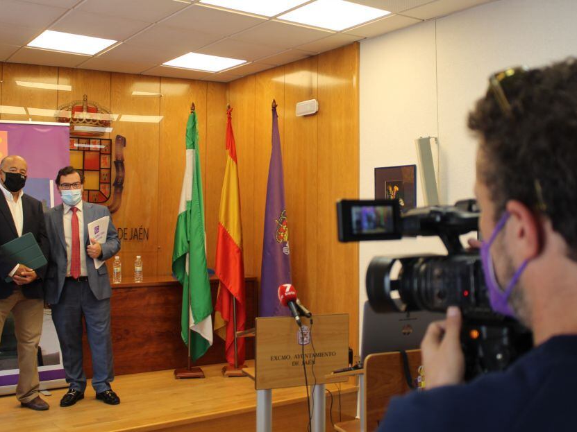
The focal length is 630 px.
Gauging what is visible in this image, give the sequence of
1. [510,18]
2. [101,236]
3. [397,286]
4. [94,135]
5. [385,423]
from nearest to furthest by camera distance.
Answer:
[385,423], [397,286], [510,18], [101,236], [94,135]

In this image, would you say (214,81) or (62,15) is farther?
(214,81)

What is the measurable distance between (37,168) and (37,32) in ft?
3.38

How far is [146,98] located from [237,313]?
2.29m

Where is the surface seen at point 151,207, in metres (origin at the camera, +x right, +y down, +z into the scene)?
(-1.33, -0.08, 6.12)

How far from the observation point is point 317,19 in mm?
4402

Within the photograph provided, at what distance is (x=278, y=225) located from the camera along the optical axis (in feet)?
17.1

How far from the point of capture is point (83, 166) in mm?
5784

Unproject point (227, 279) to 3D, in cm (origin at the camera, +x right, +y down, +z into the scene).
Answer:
(-51, 53, 531)

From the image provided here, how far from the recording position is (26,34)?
477 cm

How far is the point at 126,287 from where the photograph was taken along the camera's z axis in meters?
5.28

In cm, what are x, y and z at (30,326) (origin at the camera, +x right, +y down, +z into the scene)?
(-175, 75, 432)

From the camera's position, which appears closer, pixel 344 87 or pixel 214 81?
pixel 344 87

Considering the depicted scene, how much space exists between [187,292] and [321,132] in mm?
1735

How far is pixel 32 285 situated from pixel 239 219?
5.86ft

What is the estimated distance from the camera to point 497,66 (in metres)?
3.87

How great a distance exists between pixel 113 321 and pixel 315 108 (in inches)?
95.3

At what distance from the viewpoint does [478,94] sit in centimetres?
394

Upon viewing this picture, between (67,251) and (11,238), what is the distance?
15.6 inches

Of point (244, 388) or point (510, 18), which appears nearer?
point (510, 18)

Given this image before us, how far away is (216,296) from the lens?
567cm

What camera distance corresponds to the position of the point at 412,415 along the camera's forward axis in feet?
2.18

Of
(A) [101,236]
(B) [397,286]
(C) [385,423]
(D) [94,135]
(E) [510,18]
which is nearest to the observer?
(C) [385,423]
